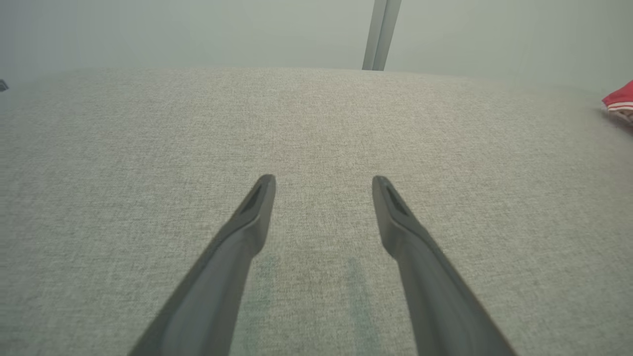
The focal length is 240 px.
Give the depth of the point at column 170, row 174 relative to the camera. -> 172 mm.
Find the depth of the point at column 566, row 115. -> 301 mm.
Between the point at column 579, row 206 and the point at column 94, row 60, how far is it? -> 930 mm.
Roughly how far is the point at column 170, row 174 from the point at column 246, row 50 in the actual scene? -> 550 mm.
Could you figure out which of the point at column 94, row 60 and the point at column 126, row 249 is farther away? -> The point at column 94, row 60.
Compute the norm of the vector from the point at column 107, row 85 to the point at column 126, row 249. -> 250 mm.
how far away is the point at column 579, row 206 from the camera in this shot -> 181 mm.
